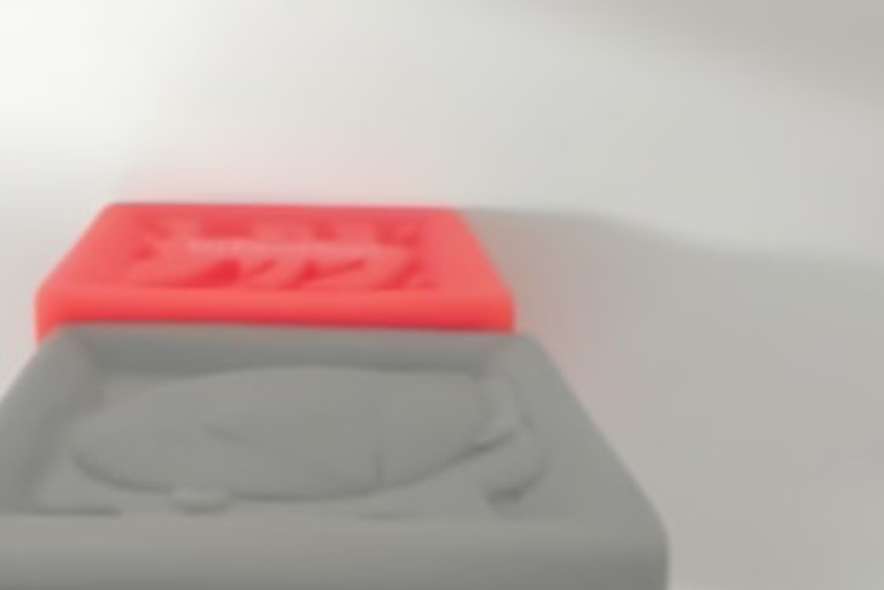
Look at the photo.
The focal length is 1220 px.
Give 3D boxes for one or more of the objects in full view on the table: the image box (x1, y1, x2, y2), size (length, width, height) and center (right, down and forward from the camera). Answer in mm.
- red toy block: [36, 205, 515, 335], [54, 8, 52], [-21, -6, 162] mm

